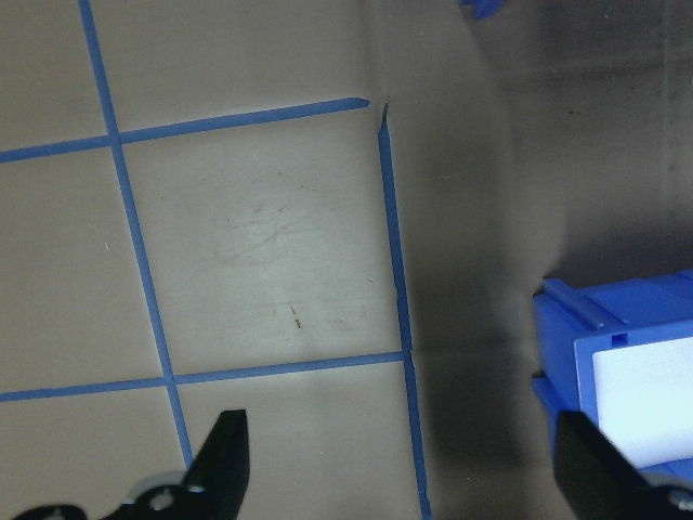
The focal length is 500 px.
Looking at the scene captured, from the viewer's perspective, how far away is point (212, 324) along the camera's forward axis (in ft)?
1.593

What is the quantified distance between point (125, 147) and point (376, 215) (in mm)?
235

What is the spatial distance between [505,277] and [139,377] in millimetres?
371

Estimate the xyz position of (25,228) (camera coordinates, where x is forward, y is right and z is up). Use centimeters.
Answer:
(47.5, -30.9, 3.1)

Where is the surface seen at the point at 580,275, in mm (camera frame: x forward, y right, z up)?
(454, 208, -14)

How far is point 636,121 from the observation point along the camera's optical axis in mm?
422

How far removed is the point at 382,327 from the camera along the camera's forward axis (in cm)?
47.6

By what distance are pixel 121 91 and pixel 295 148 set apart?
0.160 meters

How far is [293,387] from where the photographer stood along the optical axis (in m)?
0.495

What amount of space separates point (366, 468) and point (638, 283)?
0.312 metres

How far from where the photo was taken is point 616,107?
42.1 centimetres

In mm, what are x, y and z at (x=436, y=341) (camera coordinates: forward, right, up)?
(476, 81, -77)

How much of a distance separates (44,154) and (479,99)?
392mm

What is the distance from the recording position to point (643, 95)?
1.369 ft

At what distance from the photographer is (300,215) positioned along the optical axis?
0.456 meters

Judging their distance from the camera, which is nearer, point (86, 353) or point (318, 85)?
point (318, 85)

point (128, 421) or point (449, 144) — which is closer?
point (449, 144)

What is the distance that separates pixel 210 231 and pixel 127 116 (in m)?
0.124

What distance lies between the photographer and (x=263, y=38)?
0.424 meters

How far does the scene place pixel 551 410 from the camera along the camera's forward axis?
444 mm

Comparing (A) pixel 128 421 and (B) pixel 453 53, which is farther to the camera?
(A) pixel 128 421
